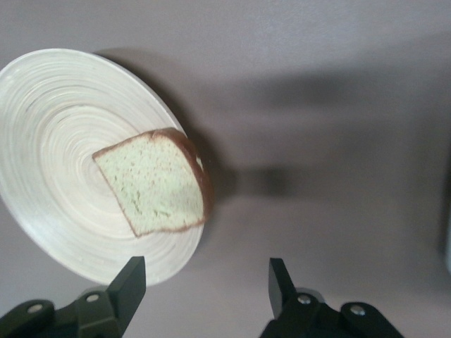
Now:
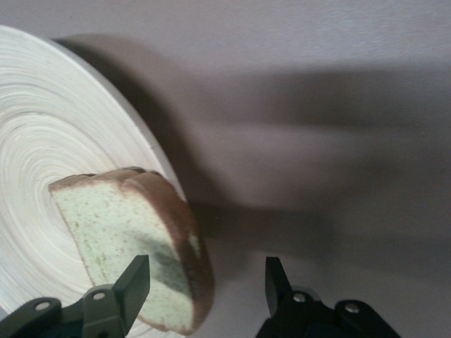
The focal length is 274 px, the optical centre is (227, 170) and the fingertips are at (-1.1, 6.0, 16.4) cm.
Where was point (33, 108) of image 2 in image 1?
[76, 102]
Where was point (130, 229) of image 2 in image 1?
[158, 164]
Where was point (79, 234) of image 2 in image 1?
[118, 185]
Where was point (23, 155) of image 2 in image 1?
[67, 139]
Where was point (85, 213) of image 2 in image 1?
[123, 166]
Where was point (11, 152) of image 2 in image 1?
[57, 138]
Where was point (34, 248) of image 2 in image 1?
[76, 212]
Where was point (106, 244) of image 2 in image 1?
[140, 183]
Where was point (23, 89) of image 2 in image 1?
[70, 89]
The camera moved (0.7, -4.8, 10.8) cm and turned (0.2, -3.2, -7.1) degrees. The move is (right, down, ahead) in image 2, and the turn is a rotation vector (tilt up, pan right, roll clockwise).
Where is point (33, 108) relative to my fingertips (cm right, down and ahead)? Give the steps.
In image 1: (76, 102)
Lens distortion: small
Corrected for the turn = (76, 102) rotated by (-0.2, 3.2, 7.1) degrees = (105, 88)
Disparity in x = 105 − 33 = 72 px
Pixels from centre = 105 − 227 = -122 px
Depth = (focal length × move right − pixels from centre × move ahead) ÷ disparity = (274 × 0.7 − (-122) × 10.8) ÷ 72 = (191.8 − (-1317.6)) ÷ 72 = 1509.4 ÷ 72 = 21.0 cm
Right of the camera ≈ -15.1 cm
Down from the camera ≈ -4.8 cm
From the fingertips = (right, down, depth) − fingertips = (-15.1, -4.8, 21.0) − (-1.1, 6.0, 16.4) = (-14.0, -10.8, 4.6) cm
Between the fingers? no
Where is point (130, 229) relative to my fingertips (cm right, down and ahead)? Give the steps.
In image 1: (158, 164)
Lens distortion: small
Corrected for the turn = (158, 164) rotated by (-0.2, 3.2, 7.1) degrees = (175, 158)
Disparity in y = 158 − 229 = -71 px
Pixels from centre = 158 − 170 = -12 px
Depth = (focal length × move down − pixels from centre × move ahead) ÷ disparity = (274 × (-4.8) − (-12) × 10.8) ÷ (-71) = (-1315.2 − (-129.6)) ÷ (-71) = -1185.6 ÷ (-71) = 16.7 cm
Right of the camera = (x − centre x) × depth ÷ focal length = (130 − 227) × 16.7 ÷ 274 = -5.9 cm
Down from the camera = (y − centre y) × depth ÷ focal length = (229 − 170) × 16.7 ÷ 274 = 3.6 cm
From the fingertips = (right, down, depth) − fingertips = (-5.9, 3.6, 16.7) − (-1.1, 6.0, 16.4) = (-4.8, -2.4, 0.3) cm
Between the fingers? no
